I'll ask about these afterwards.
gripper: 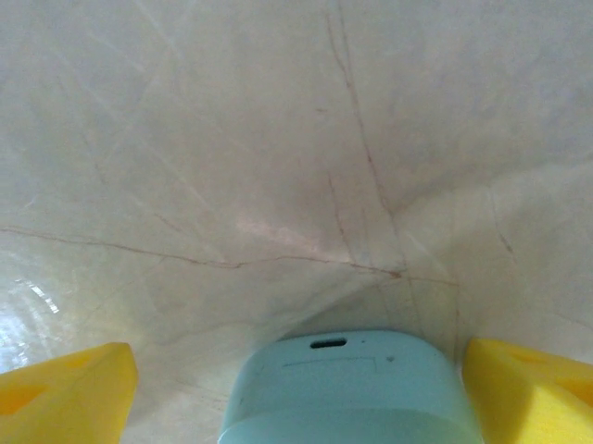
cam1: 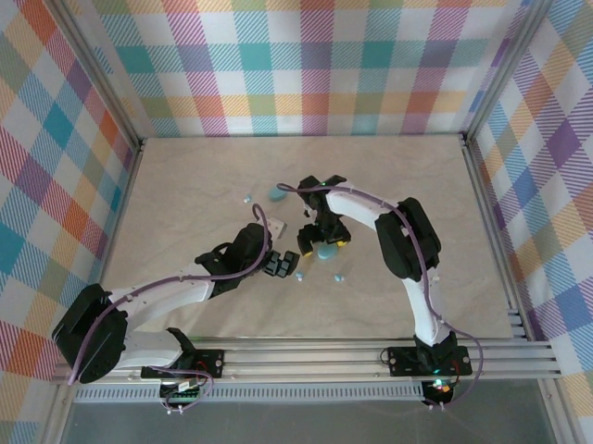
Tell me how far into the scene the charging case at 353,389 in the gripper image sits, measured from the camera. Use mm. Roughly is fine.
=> 76mm.
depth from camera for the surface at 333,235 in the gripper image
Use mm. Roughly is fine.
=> 79mm.
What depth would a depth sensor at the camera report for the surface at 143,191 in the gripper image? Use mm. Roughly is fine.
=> 78mm.
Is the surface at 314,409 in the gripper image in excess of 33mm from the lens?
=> Yes.
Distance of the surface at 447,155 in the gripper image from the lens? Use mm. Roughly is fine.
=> 67mm.
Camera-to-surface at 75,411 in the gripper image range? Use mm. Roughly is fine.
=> 70mm.
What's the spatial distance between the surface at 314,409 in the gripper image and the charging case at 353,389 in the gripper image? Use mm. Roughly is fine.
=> 9mm.
